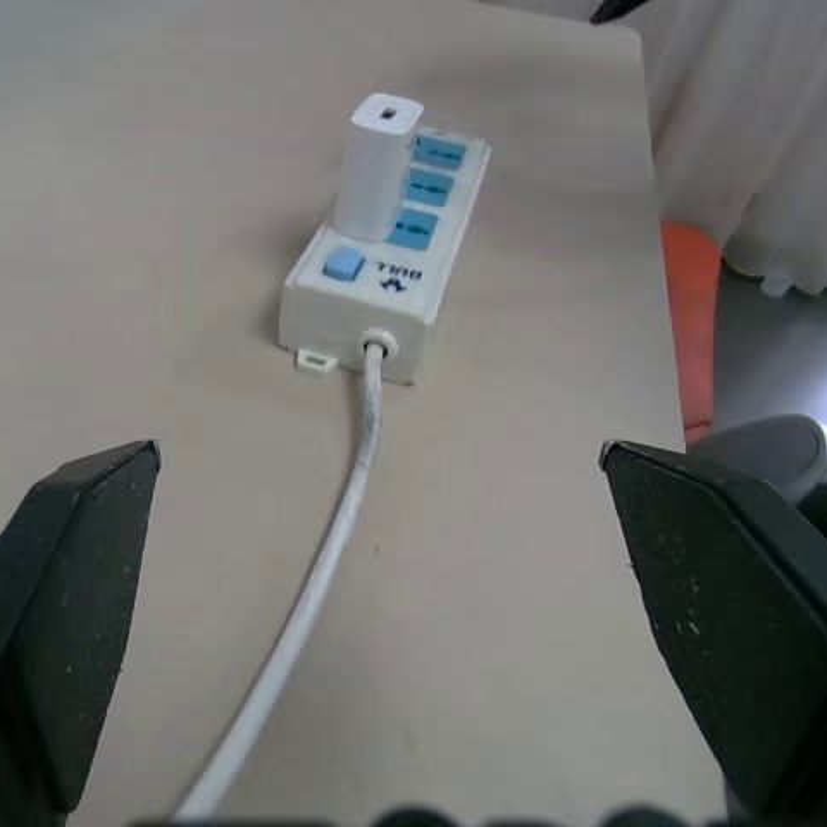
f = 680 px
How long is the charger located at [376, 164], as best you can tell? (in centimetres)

5.3 centimetres

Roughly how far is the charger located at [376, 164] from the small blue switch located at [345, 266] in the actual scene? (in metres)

0.037 metres

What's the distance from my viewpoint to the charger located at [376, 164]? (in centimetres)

23.8 centimetres

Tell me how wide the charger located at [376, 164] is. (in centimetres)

2.2 centimetres

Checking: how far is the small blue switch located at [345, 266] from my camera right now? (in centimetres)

24.1 centimetres

